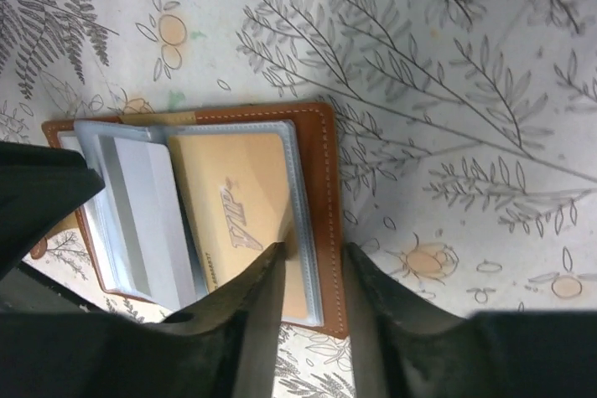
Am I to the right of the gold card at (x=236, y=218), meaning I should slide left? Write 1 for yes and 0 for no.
1
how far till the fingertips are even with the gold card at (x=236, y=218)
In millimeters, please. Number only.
16
